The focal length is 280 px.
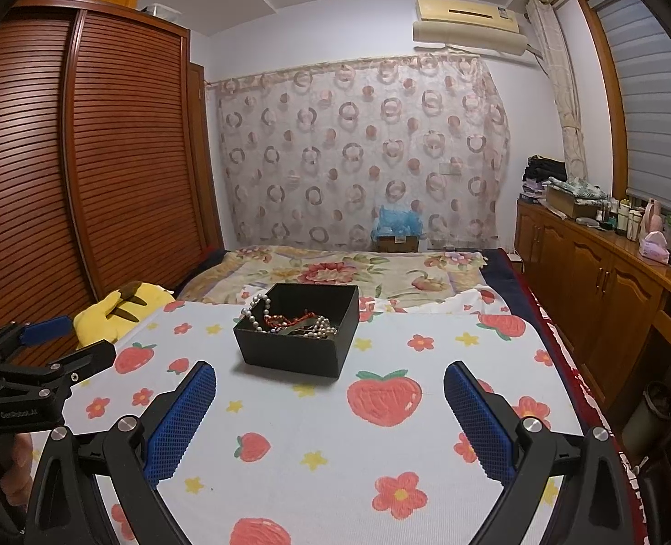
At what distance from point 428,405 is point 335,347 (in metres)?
0.116

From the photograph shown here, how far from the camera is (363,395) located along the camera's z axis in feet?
0.915

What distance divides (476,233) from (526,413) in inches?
79.78

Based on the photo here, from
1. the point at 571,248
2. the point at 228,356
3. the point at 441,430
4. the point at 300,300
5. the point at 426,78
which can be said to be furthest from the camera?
the point at 426,78

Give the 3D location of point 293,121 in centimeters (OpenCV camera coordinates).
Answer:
(-32.1, -118.6, 196.4)

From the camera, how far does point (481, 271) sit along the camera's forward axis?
120.0cm

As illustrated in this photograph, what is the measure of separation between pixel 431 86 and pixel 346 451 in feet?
7.331

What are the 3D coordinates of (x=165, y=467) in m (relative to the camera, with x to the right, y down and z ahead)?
(-0.052, 0.058, 0.058)

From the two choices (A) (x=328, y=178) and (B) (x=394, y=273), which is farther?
(A) (x=328, y=178)

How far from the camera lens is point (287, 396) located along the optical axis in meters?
0.287

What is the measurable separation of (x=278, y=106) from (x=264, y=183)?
0.658 metres

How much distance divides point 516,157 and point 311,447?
232.3 cm

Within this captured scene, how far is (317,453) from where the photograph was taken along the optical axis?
216 millimetres

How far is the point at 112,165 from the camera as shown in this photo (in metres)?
0.758

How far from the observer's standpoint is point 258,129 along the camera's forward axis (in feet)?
6.636

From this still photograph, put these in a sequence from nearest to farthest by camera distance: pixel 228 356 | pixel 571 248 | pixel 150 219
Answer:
pixel 228 356
pixel 150 219
pixel 571 248

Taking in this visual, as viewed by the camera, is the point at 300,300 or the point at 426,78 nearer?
the point at 300,300

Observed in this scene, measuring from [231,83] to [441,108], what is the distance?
170.7 centimetres

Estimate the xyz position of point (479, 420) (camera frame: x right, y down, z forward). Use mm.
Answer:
(47, 47, 74)

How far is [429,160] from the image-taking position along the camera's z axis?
6.258 feet

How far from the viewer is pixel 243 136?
81.08 inches

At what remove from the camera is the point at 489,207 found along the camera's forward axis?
188.9 centimetres
